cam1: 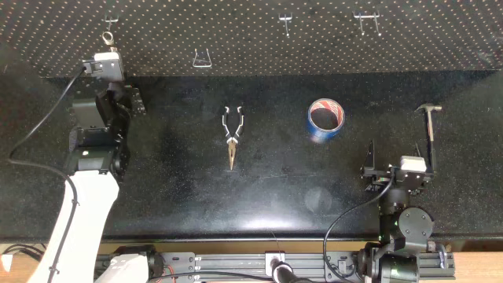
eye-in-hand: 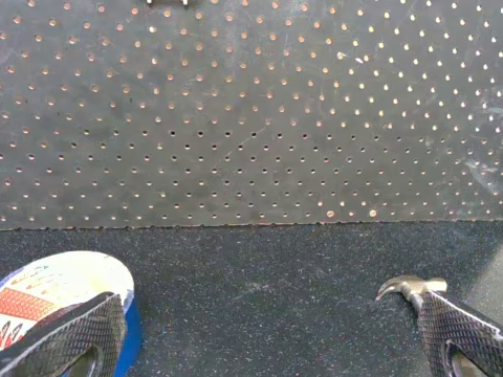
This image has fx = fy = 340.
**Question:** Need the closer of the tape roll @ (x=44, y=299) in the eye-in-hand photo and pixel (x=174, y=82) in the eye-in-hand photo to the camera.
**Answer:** The tape roll @ (x=44, y=299) in the eye-in-hand photo

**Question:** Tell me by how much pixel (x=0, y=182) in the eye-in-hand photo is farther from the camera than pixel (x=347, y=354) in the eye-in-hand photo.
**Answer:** 9.0 cm

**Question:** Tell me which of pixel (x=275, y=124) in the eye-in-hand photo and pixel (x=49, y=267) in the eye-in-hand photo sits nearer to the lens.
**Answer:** Pixel (x=49, y=267) in the eye-in-hand photo

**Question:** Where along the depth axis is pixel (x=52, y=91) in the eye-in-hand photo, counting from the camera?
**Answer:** 30.7 cm

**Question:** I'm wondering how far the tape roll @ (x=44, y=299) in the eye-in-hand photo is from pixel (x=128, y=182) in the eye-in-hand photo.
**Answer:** 12.7 cm

